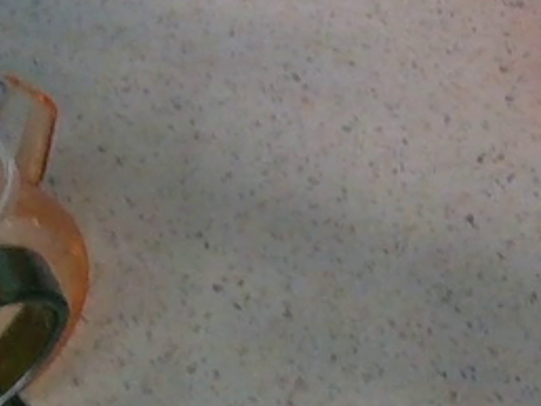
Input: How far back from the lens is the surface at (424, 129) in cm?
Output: 37.7 cm
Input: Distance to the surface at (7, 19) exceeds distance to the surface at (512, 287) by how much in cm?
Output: 11.1 cm
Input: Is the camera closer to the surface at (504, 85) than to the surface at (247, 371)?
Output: no
